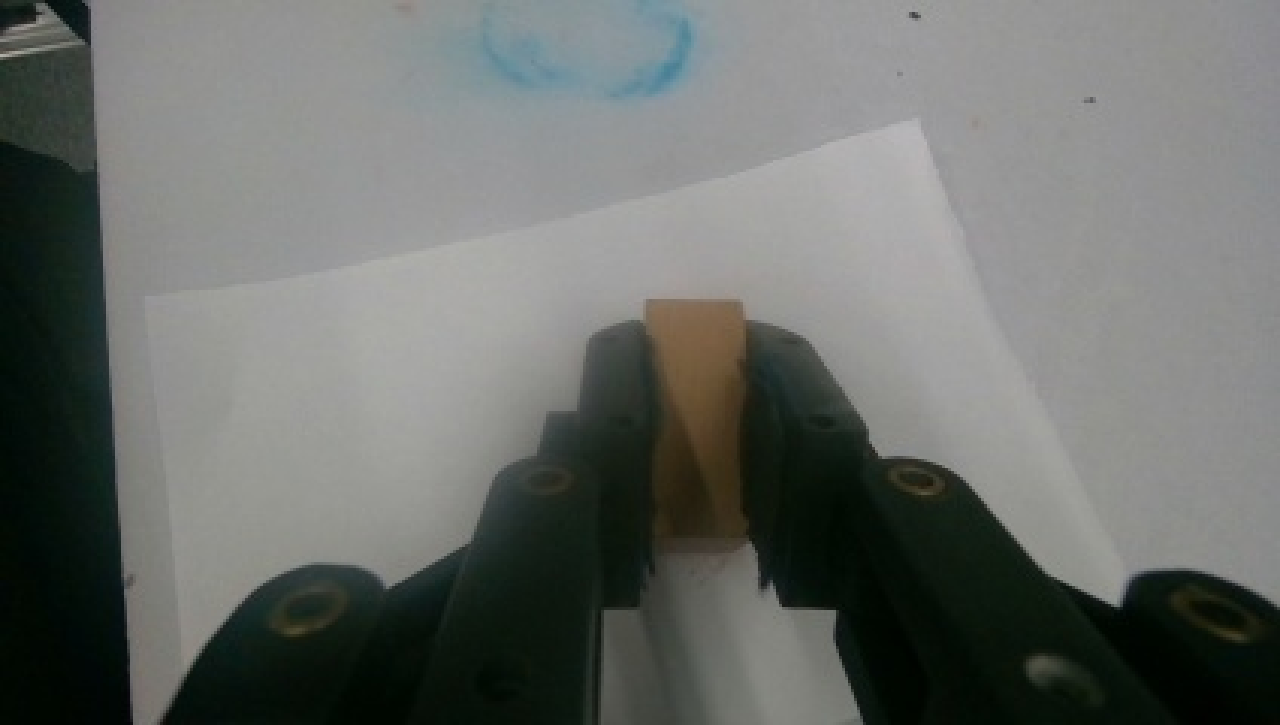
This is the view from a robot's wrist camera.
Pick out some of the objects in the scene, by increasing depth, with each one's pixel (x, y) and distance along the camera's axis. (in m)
- white paper sheet: [366, 415]; 0.114 m
- white paper sheet: [240, 140]; 0.134 m

